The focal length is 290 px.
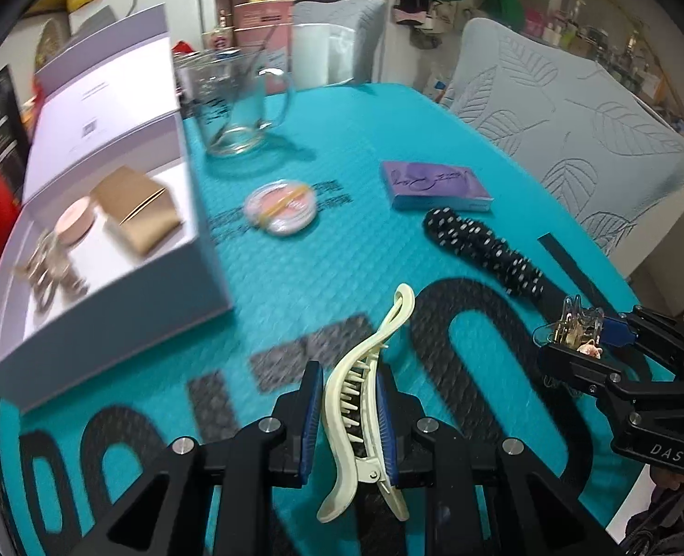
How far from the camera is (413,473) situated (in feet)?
0.197

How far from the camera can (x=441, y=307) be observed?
6.44 inches

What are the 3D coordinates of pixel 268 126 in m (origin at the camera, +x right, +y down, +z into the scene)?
(-0.074, -0.154, 0.253)

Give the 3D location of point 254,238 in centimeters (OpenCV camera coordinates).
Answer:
(-6.0, -2.8, 19.1)

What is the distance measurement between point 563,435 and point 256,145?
361 millimetres

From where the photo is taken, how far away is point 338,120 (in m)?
0.305

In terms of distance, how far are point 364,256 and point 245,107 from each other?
0.615 ft

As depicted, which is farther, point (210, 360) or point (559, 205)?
point (559, 205)

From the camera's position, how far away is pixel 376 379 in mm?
106

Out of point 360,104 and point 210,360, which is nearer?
point 210,360

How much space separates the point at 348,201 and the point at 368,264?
64mm

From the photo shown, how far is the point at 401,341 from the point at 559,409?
0.114 m

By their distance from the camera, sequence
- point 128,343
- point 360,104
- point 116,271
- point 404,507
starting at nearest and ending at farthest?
1. point 404,507
2. point 128,343
3. point 116,271
4. point 360,104

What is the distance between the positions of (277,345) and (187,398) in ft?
0.193

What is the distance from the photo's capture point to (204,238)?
141mm

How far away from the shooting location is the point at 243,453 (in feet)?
0.202

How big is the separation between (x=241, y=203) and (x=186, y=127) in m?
0.226

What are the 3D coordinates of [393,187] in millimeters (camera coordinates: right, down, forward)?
(39, -69, 207)

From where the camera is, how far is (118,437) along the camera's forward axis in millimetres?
105

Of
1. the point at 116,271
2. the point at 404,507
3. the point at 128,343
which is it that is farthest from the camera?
the point at 116,271

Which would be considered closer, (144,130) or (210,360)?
(210,360)

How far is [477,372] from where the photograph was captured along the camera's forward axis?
0.140 metres

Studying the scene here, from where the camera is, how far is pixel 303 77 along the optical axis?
1.192 ft
